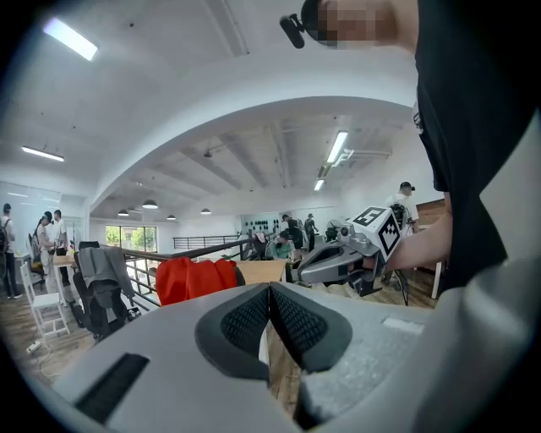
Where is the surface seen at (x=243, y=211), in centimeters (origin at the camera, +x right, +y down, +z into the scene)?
(-129.3, -38.1, 616.8)

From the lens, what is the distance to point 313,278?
0.20 metres

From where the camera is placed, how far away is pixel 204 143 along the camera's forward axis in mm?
2929

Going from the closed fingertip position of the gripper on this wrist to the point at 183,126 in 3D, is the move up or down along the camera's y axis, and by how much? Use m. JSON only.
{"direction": "up", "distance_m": 1.021}

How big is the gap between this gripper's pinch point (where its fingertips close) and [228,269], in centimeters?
27.2

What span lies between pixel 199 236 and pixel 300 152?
5887 mm

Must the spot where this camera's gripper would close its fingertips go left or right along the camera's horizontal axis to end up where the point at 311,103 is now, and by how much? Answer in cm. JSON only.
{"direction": "right", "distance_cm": 34.5}

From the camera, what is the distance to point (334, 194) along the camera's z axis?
18.562ft

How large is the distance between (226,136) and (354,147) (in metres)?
3.41

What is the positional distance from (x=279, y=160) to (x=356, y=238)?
13.404 feet

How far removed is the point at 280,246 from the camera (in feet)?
8.09

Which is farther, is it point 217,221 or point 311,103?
point 217,221

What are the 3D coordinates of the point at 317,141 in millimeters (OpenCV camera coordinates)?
(1294, -2112, 3035)

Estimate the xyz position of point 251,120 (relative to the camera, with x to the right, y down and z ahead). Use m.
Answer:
(-0.170, -0.936, 1.026)

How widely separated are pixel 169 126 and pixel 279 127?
2166 millimetres

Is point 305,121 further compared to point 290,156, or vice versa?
point 290,156

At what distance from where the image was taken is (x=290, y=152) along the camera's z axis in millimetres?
3611

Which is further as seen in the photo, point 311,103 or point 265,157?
point 265,157

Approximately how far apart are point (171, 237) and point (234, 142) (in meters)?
5.92

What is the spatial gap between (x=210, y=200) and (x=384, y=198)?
23.056 ft

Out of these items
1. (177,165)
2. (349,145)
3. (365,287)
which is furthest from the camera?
(177,165)

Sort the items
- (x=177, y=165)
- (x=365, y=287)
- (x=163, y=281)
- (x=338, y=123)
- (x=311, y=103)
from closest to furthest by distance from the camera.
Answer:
(x=365, y=287) < (x=163, y=281) < (x=311, y=103) < (x=338, y=123) < (x=177, y=165)

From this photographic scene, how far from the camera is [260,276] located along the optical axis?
1.19 m

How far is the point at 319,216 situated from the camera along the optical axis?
5.78 metres

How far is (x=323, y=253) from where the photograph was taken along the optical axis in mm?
247

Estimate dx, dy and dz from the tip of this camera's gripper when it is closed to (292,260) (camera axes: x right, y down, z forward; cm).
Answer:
(46.9, 77.2, 241.4)

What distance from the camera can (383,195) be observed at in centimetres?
283.3
